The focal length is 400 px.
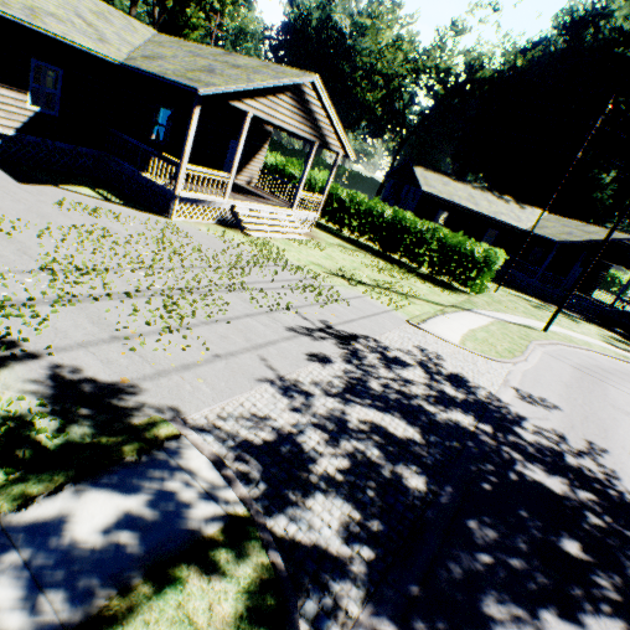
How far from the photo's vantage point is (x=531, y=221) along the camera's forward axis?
3797cm

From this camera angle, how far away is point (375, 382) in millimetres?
8711

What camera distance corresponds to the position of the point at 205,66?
15103mm

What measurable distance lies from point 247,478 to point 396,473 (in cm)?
248

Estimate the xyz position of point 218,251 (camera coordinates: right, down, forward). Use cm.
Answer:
(-330, -217, 1329)

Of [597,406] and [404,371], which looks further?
[597,406]

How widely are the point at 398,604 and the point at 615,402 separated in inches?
543

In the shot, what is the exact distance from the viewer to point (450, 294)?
21.3 m

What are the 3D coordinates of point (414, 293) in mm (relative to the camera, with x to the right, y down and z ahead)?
(4466, -980, 18448)

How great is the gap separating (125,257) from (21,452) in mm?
6624

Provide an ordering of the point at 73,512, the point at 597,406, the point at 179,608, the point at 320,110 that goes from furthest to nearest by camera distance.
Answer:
the point at 320,110
the point at 597,406
the point at 73,512
the point at 179,608

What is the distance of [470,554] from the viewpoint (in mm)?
5314

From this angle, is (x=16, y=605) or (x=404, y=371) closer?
(x=16, y=605)

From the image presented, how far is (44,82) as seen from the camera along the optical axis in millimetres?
17934

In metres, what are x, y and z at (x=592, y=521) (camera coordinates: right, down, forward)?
(4.73, 3.55, 7.15)

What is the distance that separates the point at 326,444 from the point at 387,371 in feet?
12.3

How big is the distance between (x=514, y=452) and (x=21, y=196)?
14.3 m

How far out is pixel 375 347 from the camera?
10.6 metres

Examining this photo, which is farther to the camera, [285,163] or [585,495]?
[285,163]

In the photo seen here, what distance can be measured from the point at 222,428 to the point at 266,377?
182 centimetres

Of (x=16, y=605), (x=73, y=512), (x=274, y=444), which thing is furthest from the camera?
(x=274, y=444)

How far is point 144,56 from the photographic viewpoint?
50.0 ft

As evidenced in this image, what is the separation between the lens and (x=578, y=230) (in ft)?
115
